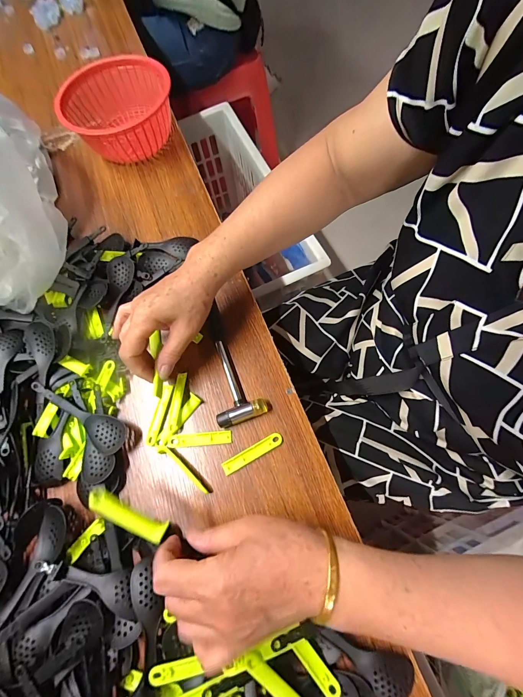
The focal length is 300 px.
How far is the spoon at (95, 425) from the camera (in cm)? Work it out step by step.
Edges: (32, 388), (128, 432)
True span parallel to the image plane ≈ 12.6 cm
Apparent span = √((128 − 32)² + (432 − 388)²) = 106 px
Depth = focal length × true span ÷ apparent span = 300 × 12.6 ÷ 106 = 35.7 cm
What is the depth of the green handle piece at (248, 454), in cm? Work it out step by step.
Edges: (223, 471), (282, 436)
True span parallel to the image plane ≈ 8.0 cm
Apparent span = √((282 − 223)² + (471 − 436)²) = 69 px
Depth = focal length × true span ÷ apparent span = 300 × 8.0 ÷ 69 = 34.8 cm
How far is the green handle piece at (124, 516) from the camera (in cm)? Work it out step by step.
Edges: (88, 495), (164, 535)
True span parallel to the image plane ≈ 7.9 cm
Apparent span = √((164 − 88)² + (535 − 495)²) = 86 px
Depth = focal length × true span ÷ apparent span = 300 × 7.9 ÷ 86 = 27.6 cm
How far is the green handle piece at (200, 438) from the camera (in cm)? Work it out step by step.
Edges: (169, 442), (232, 436)
True span parallel to the image plane ≈ 7.6 cm
Apparent span = √((232 − 169)² + (442 − 436)²) = 63 px
Depth = focal length × true span ÷ apparent span = 300 × 7.6 ÷ 63 = 36.2 cm
